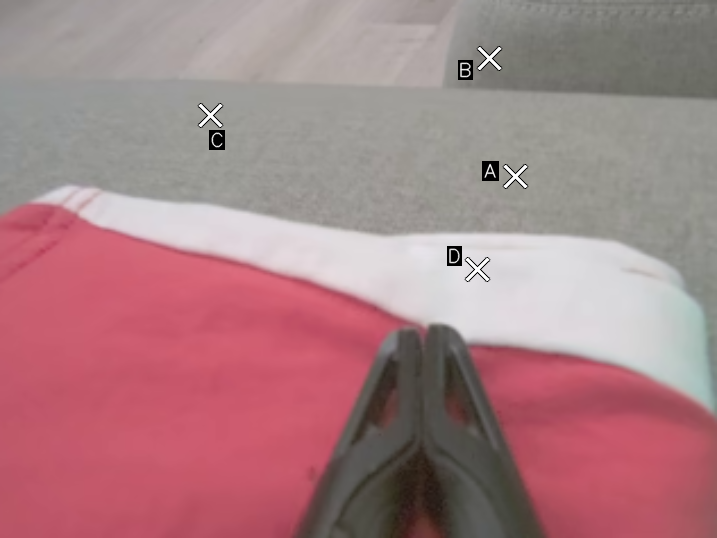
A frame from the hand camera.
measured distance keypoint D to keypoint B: 11.4 inches.
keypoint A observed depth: 6.9 inches.
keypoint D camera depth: 4.6 inches.
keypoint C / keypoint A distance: 5.1 inches.
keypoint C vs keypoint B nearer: Keypoint C.
